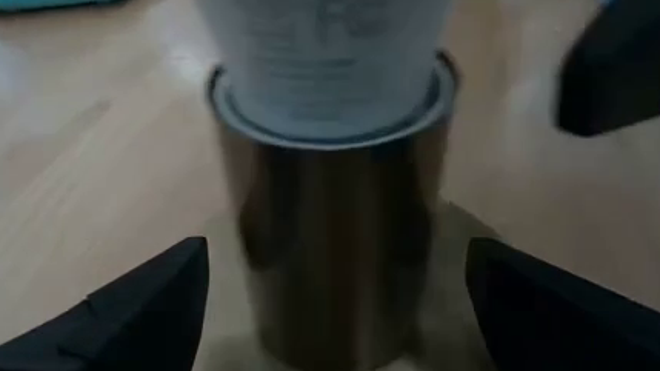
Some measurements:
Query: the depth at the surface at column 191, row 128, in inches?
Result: approximately 8.1 in
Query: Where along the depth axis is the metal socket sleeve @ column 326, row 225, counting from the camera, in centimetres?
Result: approximately 8.6 cm
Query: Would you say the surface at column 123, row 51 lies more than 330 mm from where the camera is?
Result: no
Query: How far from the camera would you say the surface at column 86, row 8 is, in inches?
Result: approximately 12.3 in
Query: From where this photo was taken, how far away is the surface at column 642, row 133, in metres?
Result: approximately 0.192 m
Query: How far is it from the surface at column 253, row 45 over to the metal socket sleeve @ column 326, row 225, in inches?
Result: approximately 1.3 in
